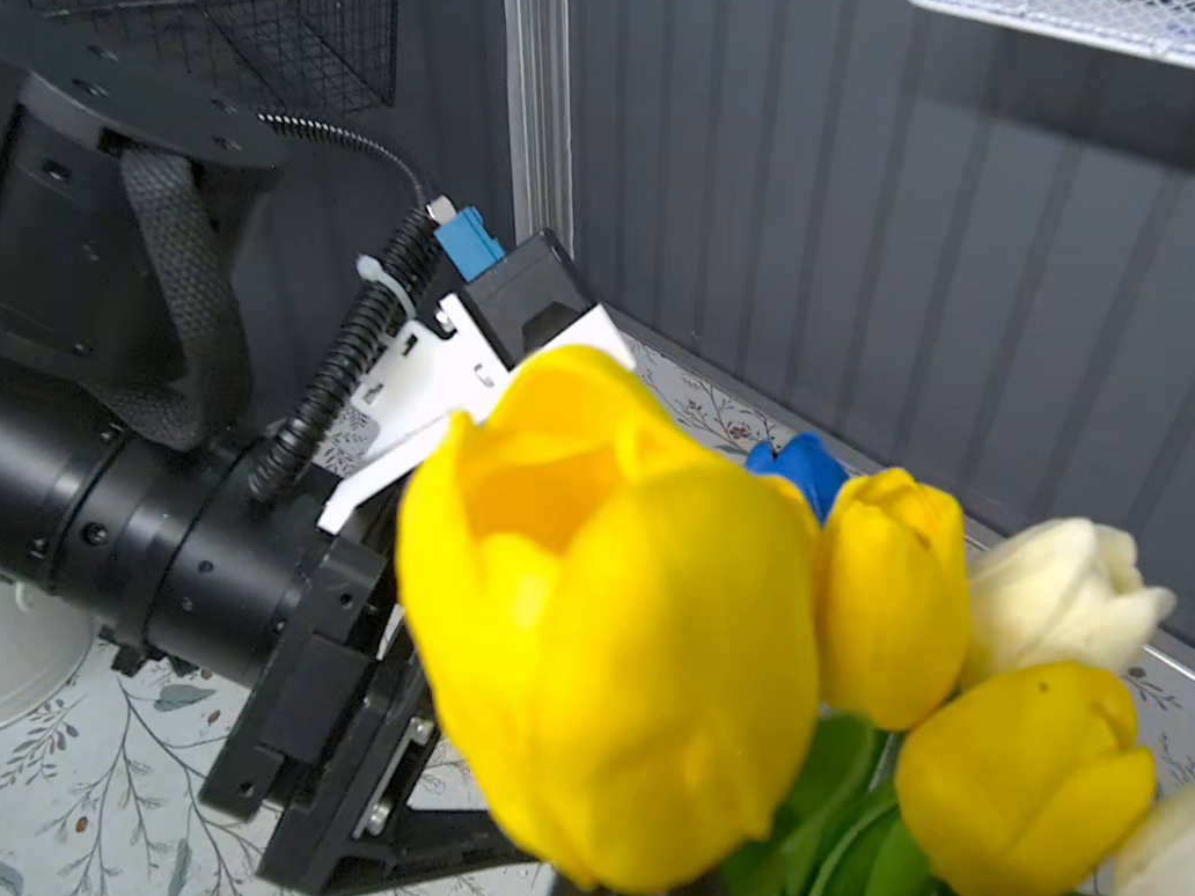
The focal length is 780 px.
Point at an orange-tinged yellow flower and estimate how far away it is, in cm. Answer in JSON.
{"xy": [625, 758], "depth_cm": 6.2}
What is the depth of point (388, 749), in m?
0.16
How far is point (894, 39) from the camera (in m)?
0.53
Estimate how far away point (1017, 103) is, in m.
0.49
